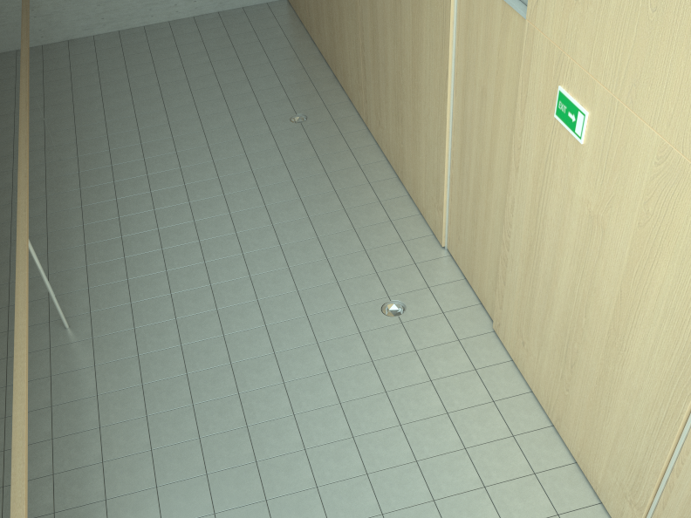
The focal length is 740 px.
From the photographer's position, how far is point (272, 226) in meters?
6.74

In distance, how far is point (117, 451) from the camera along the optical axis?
15.5ft

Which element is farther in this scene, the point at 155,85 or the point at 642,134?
the point at 155,85

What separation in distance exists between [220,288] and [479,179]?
2.17 m

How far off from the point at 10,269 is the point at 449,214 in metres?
3.70

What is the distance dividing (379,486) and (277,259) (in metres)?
2.52

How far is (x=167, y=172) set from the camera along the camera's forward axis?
7.62 meters

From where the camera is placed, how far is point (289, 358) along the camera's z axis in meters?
5.34

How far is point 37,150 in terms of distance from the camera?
8.19m

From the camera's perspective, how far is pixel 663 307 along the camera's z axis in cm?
333

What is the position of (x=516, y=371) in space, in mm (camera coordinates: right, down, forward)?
(1172, 754, 5070)

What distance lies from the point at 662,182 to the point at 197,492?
302cm

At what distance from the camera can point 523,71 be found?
4.38m

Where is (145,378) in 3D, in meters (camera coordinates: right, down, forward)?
(-1.44, 0.84, 5.28)

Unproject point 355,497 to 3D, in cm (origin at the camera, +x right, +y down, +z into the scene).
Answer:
(6, 140, 429)

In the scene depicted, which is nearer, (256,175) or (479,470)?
(479,470)

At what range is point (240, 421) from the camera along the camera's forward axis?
4.87 metres

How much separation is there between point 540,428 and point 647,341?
1352 mm

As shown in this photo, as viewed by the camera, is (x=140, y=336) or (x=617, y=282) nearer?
(x=617, y=282)

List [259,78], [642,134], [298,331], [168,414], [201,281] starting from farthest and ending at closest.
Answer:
1. [259,78]
2. [201,281]
3. [298,331]
4. [168,414]
5. [642,134]

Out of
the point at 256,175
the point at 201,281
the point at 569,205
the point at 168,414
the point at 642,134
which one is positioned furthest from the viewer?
the point at 256,175

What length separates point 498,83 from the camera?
4.80 meters

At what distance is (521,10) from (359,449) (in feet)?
8.38
